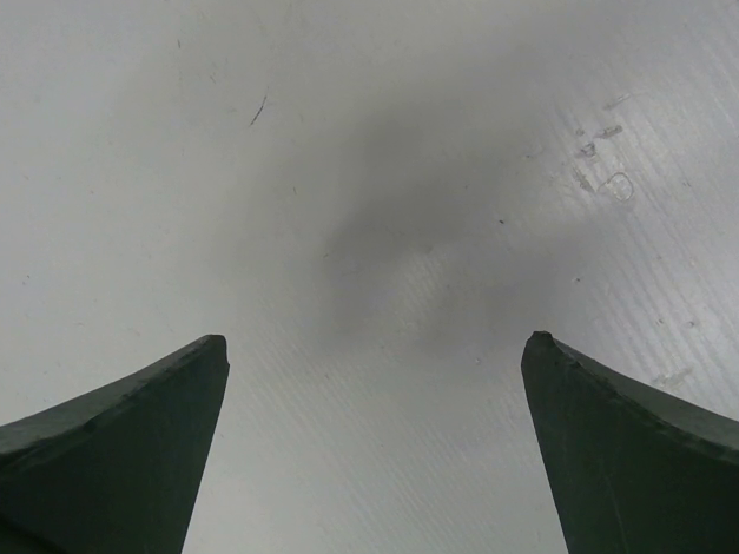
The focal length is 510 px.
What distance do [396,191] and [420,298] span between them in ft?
0.148

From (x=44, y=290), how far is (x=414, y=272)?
0.644 feet

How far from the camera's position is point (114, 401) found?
9.3 centimetres

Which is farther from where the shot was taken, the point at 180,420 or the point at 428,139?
the point at 428,139

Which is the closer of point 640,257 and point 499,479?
point 640,257

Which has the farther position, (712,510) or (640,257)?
(640,257)

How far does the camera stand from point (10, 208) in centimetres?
26.2

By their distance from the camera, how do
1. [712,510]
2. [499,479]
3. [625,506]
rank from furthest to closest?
1. [499,479]
2. [625,506]
3. [712,510]

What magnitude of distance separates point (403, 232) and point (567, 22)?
95mm

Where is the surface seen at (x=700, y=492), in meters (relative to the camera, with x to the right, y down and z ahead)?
(0.045, 0.029, 0.067)

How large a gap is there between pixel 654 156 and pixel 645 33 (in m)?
0.041

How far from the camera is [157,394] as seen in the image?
0.103 metres

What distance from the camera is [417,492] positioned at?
0.769 ft

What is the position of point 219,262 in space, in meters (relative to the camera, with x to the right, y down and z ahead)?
(-0.069, -0.007, 0.235)

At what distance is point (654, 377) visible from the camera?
0.638 ft

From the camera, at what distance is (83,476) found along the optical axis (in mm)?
78

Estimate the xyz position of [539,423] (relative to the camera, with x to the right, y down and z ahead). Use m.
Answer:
(0.045, 0.039, 0.135)

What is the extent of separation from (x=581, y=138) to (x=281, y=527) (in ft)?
0.753

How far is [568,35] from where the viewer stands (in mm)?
178

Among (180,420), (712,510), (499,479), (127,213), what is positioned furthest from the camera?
(127,213)

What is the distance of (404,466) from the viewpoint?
0.233 meters

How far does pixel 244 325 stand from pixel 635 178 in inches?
6.87

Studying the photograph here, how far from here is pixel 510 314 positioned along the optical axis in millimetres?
204
